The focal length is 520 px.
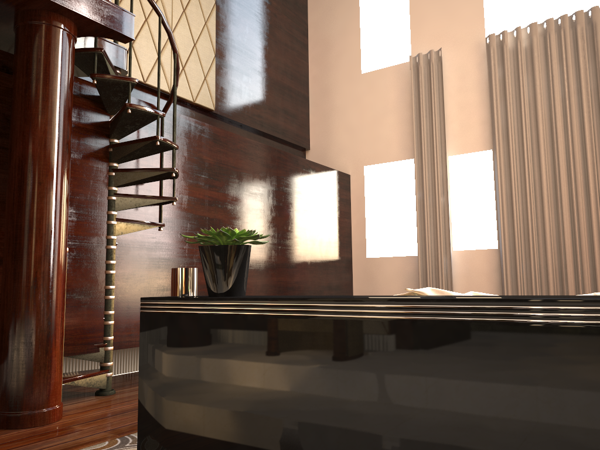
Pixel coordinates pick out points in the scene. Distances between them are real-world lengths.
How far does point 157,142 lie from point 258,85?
2913 millimetres

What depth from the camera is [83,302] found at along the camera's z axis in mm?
3310

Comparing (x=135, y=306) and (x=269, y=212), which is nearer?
(x=135, y=306)

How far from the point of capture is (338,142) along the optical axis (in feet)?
21.8

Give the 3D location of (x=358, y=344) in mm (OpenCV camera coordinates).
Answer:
(130, 263, 1146)

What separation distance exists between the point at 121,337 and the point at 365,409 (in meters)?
2.78

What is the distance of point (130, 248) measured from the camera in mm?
3643

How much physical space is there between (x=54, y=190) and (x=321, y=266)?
11.3 ft

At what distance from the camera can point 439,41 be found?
602 cm

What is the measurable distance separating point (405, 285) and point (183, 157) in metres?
3.09

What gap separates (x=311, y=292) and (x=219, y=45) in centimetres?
279

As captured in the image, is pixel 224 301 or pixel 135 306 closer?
pixel 224 301

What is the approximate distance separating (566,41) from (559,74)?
323 mm

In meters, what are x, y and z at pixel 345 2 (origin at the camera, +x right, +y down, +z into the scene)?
(0.59, -2.90, 6.79)

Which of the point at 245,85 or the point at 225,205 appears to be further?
the point at 245,85

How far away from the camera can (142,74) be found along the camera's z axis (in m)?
4.58

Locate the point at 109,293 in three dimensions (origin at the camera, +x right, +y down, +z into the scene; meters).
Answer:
(-1.27, 0.45, 3.45)

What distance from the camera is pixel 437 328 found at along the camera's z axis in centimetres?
105

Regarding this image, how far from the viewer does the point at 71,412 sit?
115 inches

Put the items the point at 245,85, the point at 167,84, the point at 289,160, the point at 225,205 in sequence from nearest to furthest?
the point at 225,205 → the point at 167,84 → the point at 289,160 → the point at 245,85

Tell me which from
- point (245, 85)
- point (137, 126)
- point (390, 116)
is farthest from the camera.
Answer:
point (390, 116)

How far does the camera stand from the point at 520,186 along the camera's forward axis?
5341 millimetres

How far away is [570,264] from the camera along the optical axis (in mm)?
4969
